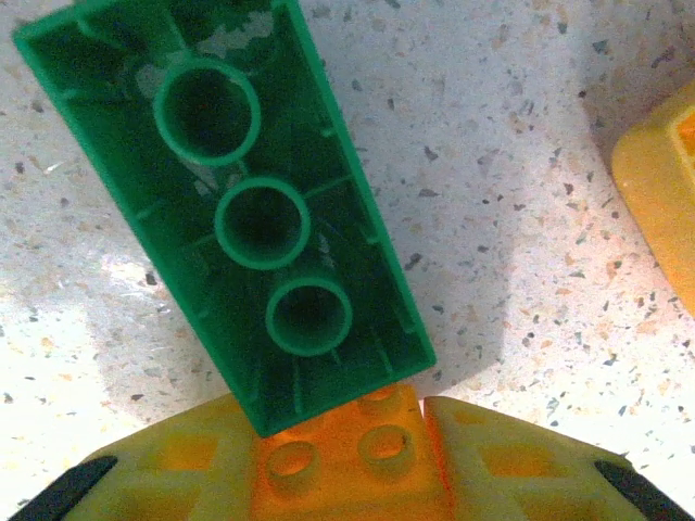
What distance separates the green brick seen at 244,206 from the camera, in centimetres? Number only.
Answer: 7.0
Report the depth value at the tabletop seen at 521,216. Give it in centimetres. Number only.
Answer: 8.7
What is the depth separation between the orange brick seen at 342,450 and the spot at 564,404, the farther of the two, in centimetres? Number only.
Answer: 3.4
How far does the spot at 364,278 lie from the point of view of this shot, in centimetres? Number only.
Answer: 8.4
